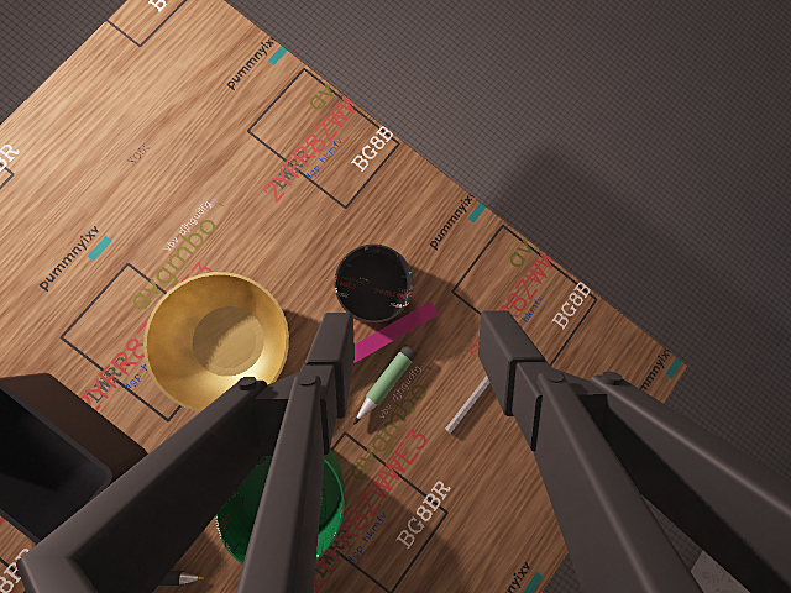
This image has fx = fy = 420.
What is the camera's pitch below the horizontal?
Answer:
82°
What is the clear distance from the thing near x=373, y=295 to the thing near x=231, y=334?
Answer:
2 inches
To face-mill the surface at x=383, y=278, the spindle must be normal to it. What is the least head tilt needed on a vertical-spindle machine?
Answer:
0°
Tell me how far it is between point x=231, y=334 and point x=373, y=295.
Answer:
6 inches
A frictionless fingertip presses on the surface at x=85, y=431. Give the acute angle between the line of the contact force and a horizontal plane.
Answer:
0°
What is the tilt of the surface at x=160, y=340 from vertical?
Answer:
32°
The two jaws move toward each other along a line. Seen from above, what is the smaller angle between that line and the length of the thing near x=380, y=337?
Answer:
29°
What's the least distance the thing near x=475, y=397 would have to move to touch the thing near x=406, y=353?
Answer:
3 inches
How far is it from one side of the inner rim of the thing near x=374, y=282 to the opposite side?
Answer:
3 inches
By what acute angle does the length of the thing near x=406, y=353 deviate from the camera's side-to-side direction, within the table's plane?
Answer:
52°
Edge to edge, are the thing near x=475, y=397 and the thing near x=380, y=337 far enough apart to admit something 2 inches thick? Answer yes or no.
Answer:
Yes
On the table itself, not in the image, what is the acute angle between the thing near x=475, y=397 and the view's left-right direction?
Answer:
50°
